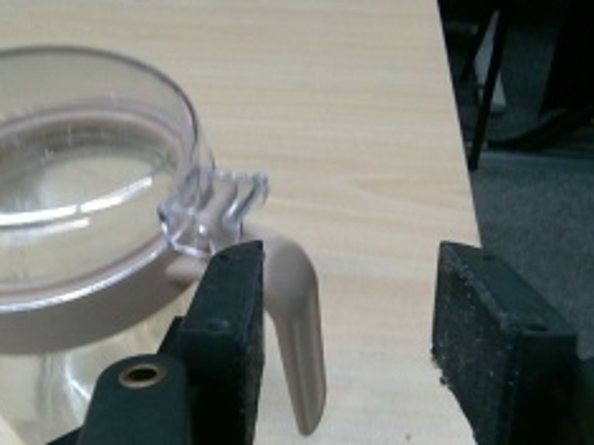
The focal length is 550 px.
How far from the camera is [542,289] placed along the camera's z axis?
1.10 meters

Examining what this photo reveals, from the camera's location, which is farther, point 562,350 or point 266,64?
point 266,64

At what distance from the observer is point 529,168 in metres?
1.38

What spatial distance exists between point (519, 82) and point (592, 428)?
171.3 cm

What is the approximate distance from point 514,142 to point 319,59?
3.778 ft

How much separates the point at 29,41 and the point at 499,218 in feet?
3.52

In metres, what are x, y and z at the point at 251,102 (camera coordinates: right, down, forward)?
(-0.028, -0.075, 0.349)

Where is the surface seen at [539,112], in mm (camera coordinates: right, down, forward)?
(637, -287, 1445)

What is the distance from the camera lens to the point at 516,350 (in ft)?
0.23

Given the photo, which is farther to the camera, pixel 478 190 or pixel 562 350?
pixel 478 190

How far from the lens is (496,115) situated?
1492 millimetres

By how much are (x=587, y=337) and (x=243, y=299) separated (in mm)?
1102

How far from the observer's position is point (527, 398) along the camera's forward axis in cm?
7.1

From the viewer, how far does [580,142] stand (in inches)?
57.23

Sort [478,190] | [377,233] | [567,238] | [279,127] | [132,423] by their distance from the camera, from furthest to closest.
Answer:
[478,190], [567,238], [279,127], [377,233], [132,423]

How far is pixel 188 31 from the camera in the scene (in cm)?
43.0

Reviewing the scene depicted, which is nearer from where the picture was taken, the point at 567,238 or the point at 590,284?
the point at 590,284

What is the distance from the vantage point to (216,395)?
70mm

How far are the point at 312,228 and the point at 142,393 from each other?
0.663 feet

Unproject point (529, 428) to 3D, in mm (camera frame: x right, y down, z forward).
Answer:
(31, 28, 72)

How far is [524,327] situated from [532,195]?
4.418ft

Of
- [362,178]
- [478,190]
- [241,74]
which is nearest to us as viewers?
[362,178]

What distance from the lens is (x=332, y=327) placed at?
21.9 cm
